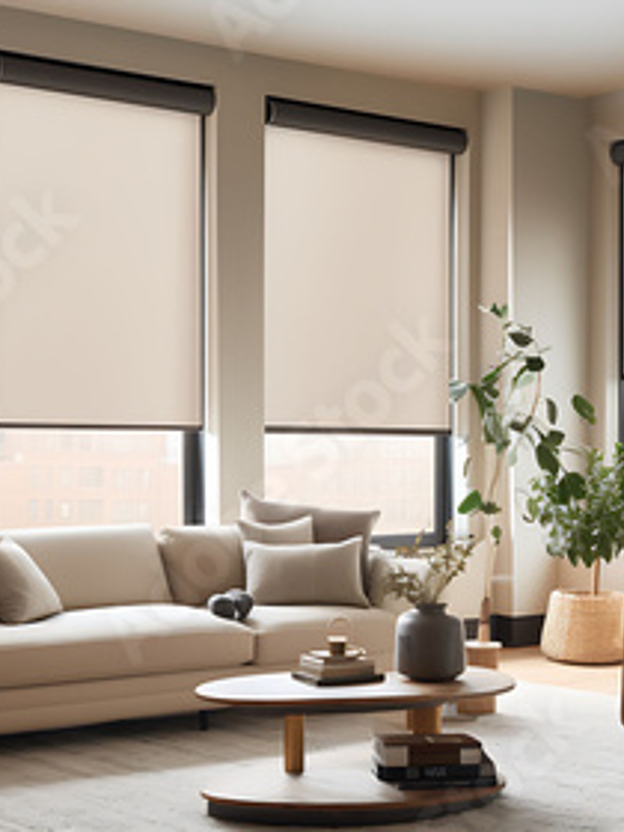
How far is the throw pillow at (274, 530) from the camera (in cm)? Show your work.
Edge pixels: (239, 533), (313, 528)
Actual size ≈ 34.2 cm
Apparent size = sqrt((313 - 239)^2 + (533 - 528)^2) = 74 px
Focal length ≈ 1550 px
Distance from the camera = focal length * actual size / apparent size = 1550 * 34.2 / 74 = 716.4 cm
